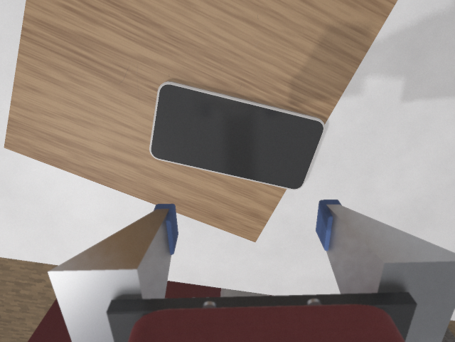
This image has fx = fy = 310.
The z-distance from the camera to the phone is 285 mm.
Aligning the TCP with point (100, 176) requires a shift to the left.
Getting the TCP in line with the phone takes 3 mm to the left and 3 mm up.
